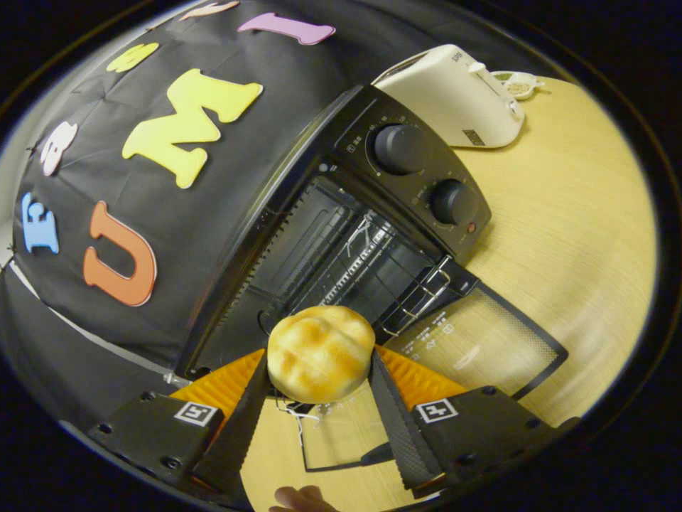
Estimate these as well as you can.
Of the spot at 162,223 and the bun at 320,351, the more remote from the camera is the spot at 162,223.
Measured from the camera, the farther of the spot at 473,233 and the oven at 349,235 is the oven at 349,235.
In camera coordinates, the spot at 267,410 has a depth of 32.9 cm.
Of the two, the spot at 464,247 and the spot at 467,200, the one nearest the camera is the spot at 467,200.
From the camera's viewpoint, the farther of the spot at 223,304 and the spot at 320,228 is the spot at 320,228.
